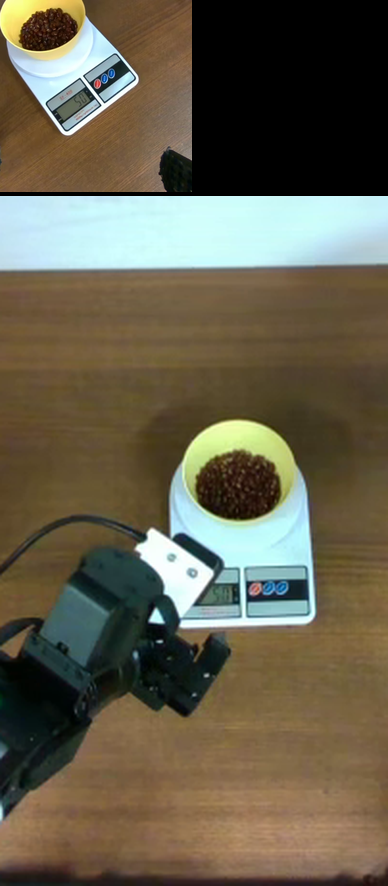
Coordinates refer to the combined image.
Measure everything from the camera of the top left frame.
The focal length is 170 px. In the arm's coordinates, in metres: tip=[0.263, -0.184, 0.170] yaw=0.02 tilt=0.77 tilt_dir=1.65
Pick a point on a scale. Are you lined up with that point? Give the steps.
Scale: at (121, 86)
Going straight down, the gripper lands at: (88, 154)
Gap right in the picture: about 0.053 m
Gap up in the picture: about 0.106 m
Picture right, in the arm's axes = (cos(yaw), sin(yaw)) = (cos(0.02), sin(0.02)) = (1.000, 0.020)
Picture up, in the arm's axes = (-sin(yaw), cos(yaw)) = (-0.020, 1.000)
Move = gap right * picture right + gap up * picture up = 0.053 * (1.000, 0.020) + 0.106 * (-0.020, 1.000) = (0.051, 0.107) m
New position = tip + move = (0.263, -0.184) + (0.051, 0.107) = (0.314, -0.077) m
Length of the move = sqrt(0.051^2 + 0.107^2) = 0.119 m
Lined up (within 0.02 m)? 0.119 >= 0.02, so no
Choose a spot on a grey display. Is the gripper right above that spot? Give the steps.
Grey display: at (78, 103)
Going straight down, the gripper lands at: (88, 154)
Gap right in the picture: about -0.014 m
Gap up in the picture: about 0.076 m
Picture right, in the arm's axes = (cos(yaw), sin(yaw)) = (cos(0.02), sin(0.02)) = (1.000, 0.020)
Picture up, in the arm's axes = (-sin(yaw), cos(yaw)) = (-0.020, 1.000)
Move = gap right * picture right + gap up * picture up = -0.014 * (1.000, 0.020) + 0.076 * (-0.020, 1.000) = (-0.016, 0.076) m
New position = tip + move = (0.263, -0.184) + (-0.016, 0.076) = (0.247, -0.108) m
Length of the move = sqrt((-0.016)^2 + 0.076^2) = 0.078 m
Lined up (within 0.02 m)? 0.078 >= 0.02, so no
